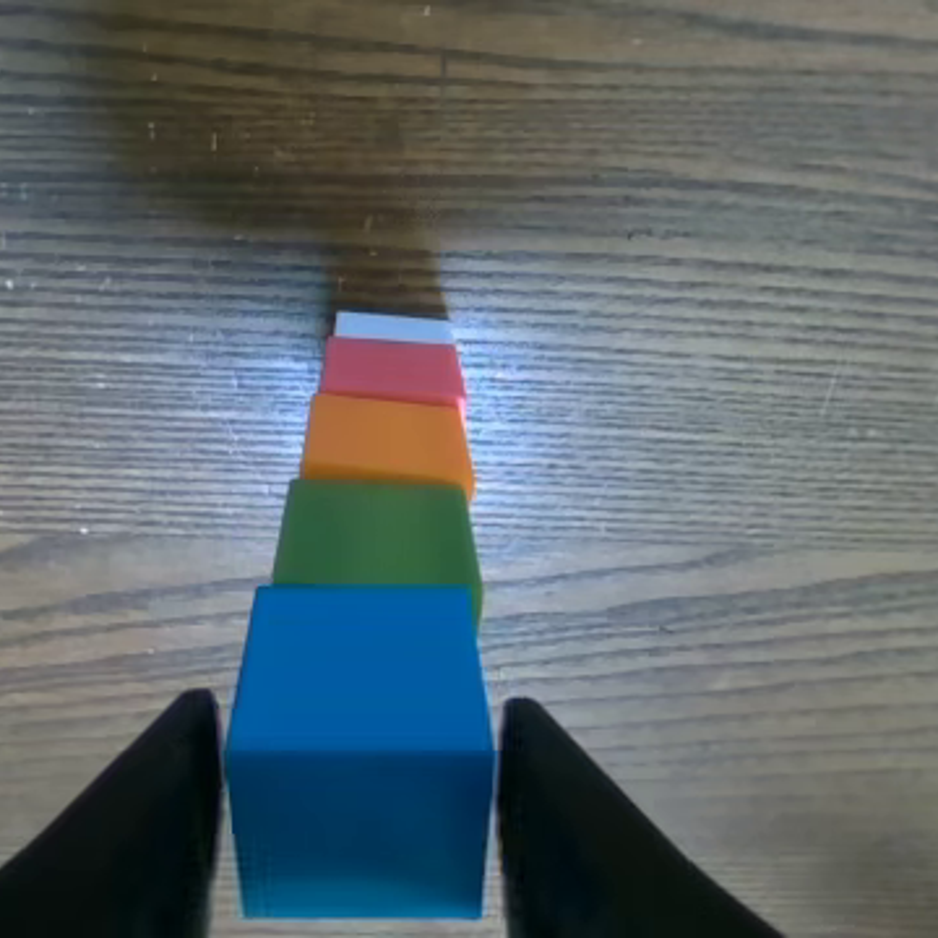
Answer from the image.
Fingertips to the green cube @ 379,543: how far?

From the end effector fingertips to the green cube @ 379,543 it is 2.8 centimetres.

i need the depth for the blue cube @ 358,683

From the viewpoint of this photo, the blue cube @ 358,683 is 8.5 centimetres away.

